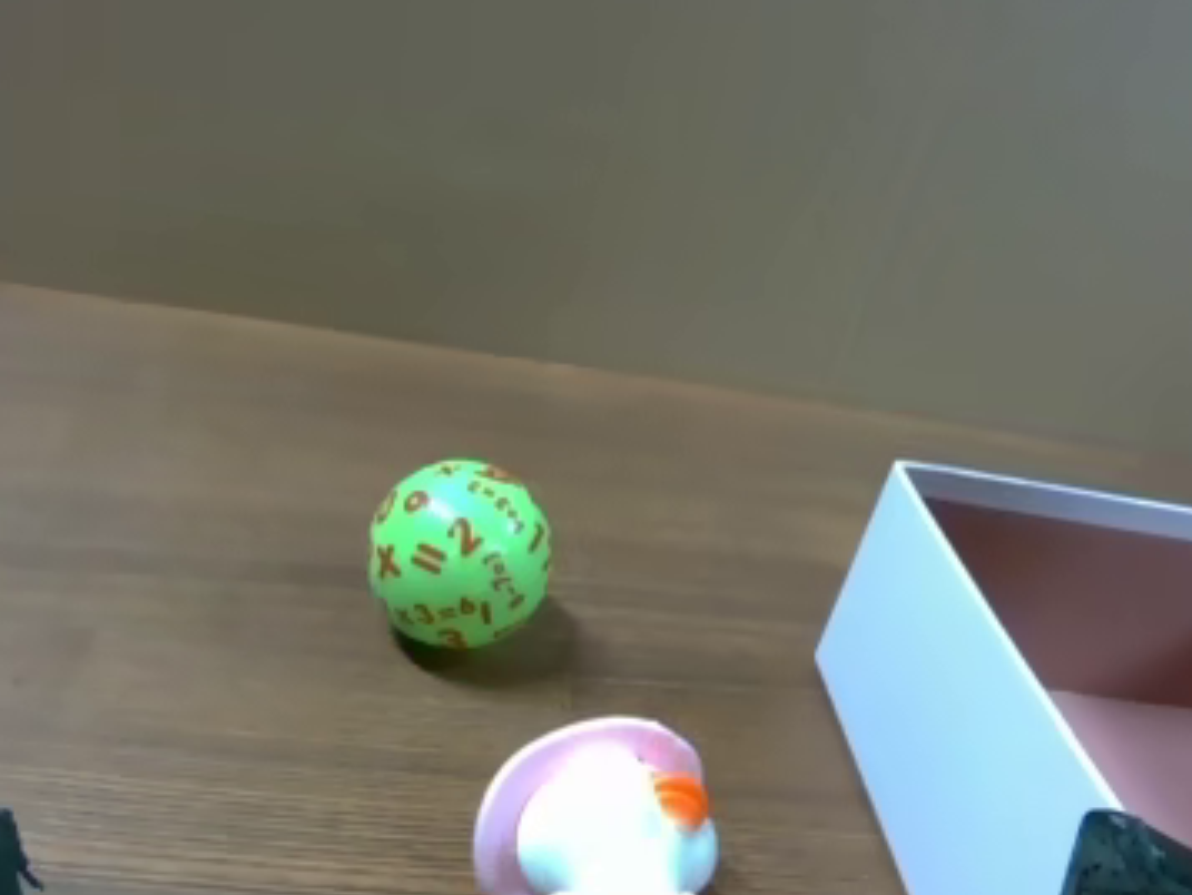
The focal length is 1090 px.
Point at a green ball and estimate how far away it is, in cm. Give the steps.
Position in the image: (462, 542)
Opposite edges: (460, 462), (460, 646)
Span in the image = 646 - 462 = 184 px
Real span ≈ 6.2 cm
Depth = focal length · real span / span in the image = 1090 · 6.2 / 184 = 36.7 cm
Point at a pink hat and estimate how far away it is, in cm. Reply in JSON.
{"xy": [632, 733], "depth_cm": 29.7}
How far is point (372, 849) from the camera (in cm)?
30.3
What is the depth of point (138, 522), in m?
0.411
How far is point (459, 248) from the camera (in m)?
0.584
